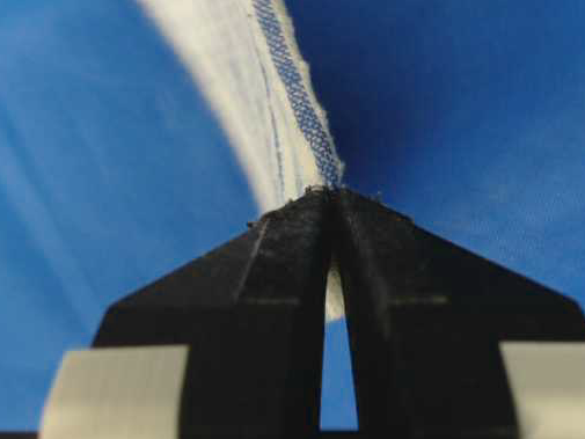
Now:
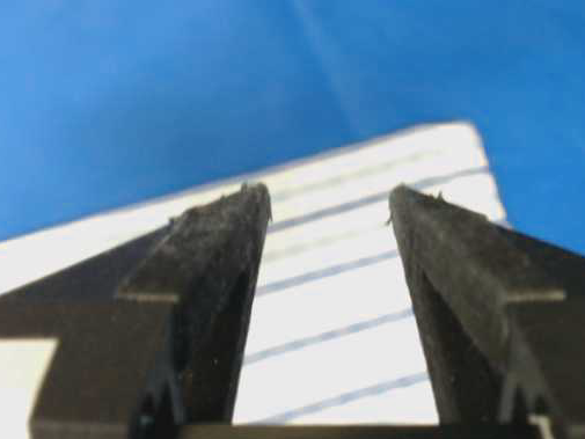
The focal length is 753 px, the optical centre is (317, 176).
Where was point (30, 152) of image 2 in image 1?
out of view
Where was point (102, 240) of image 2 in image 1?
out of view
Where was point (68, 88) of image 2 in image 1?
out of view
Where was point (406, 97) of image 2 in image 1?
out of view
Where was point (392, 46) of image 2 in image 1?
out of view
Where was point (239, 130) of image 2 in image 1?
out of view
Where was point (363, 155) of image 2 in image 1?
out of view
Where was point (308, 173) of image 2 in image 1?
out of view
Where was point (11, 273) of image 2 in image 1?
out of view
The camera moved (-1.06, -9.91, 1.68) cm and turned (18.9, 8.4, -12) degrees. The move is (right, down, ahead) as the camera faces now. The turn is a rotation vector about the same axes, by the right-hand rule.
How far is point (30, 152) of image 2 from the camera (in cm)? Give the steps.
In image 1: out of view, so can't triangulate
Estimated depth ≈ 35.5 cm
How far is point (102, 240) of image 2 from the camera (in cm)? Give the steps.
In image 1: out of view, so can't triangulate
Estimated depth ≈ 33.9 cm
